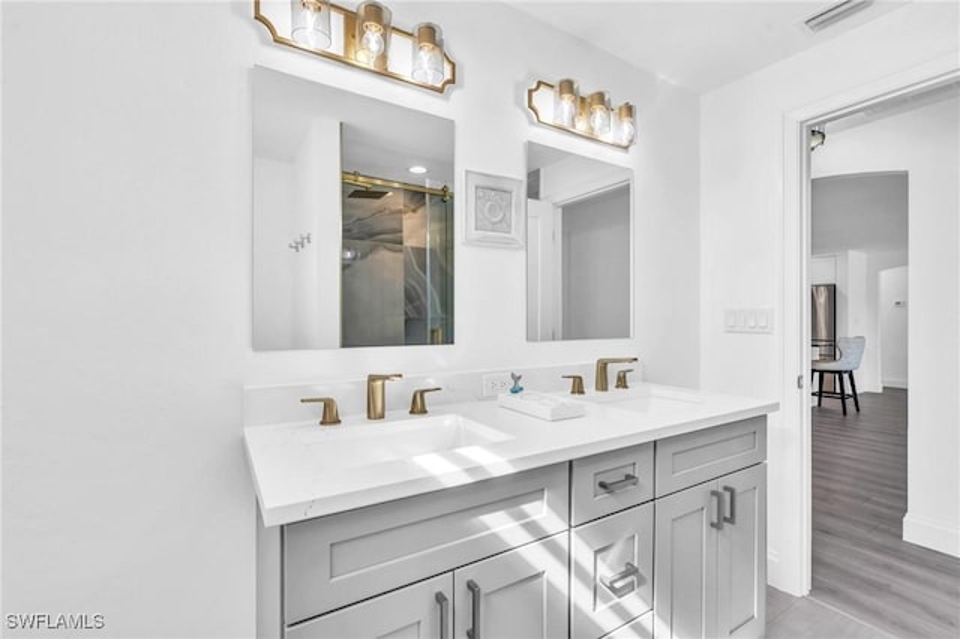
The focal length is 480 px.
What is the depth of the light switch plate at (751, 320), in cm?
226.7
